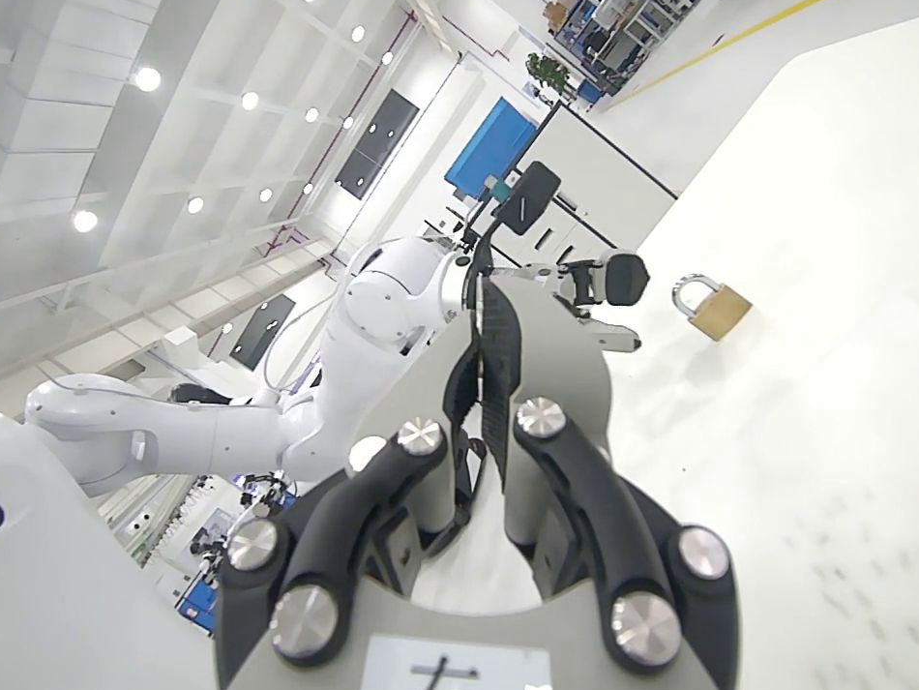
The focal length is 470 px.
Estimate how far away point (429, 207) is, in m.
6.153
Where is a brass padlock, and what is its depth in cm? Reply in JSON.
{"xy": [717, 315], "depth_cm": 39.6}
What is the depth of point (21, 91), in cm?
269.5
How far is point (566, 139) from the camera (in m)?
2.202
